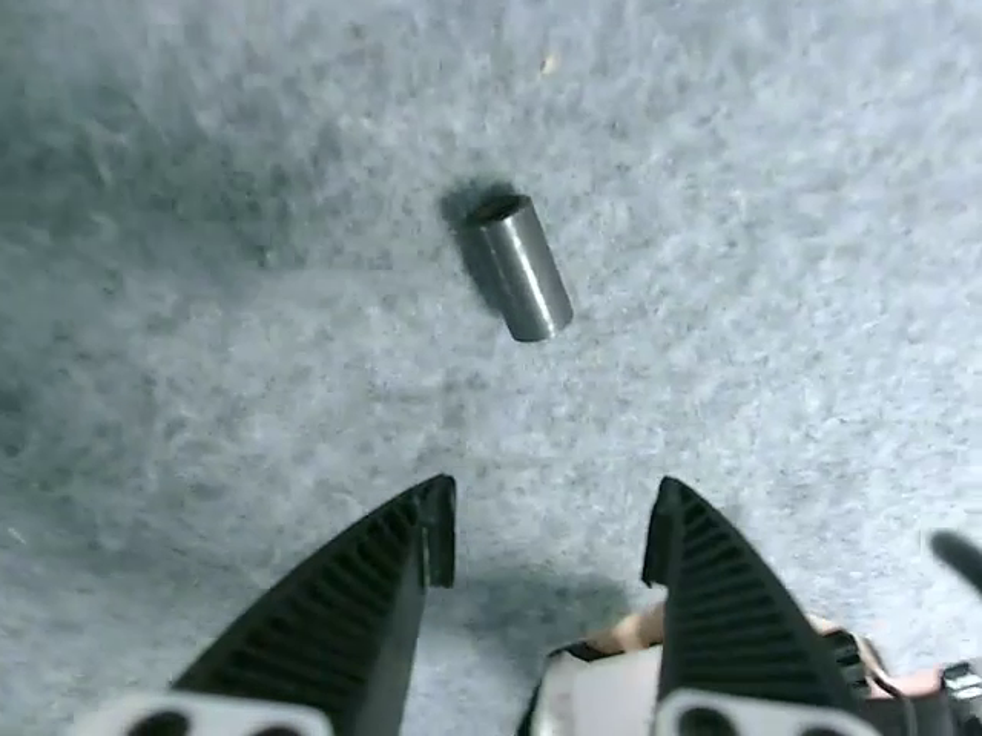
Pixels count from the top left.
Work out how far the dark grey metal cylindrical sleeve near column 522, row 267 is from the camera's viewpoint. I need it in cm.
Depth: 16.7 cm.

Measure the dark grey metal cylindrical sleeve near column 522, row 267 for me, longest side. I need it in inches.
Probably 1.5 in.

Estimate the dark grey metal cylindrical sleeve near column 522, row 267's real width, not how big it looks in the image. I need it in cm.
Probably around 1.5 cm.

